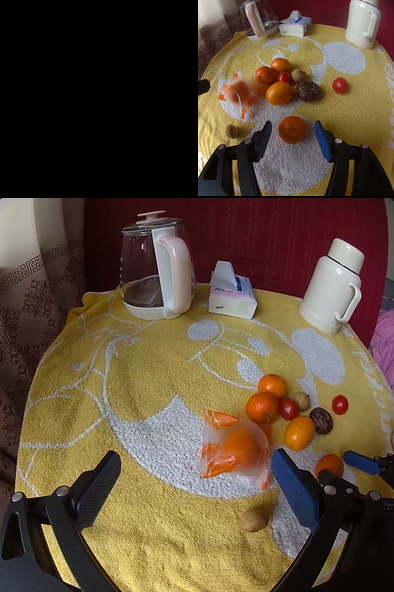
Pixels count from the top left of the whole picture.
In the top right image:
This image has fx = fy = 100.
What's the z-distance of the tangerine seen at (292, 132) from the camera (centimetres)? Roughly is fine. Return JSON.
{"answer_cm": 12}
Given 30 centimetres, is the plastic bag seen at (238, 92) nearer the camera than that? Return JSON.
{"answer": true}
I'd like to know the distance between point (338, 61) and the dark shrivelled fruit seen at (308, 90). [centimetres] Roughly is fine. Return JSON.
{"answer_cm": 14}
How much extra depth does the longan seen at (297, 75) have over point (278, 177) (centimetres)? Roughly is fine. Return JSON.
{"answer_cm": 7}
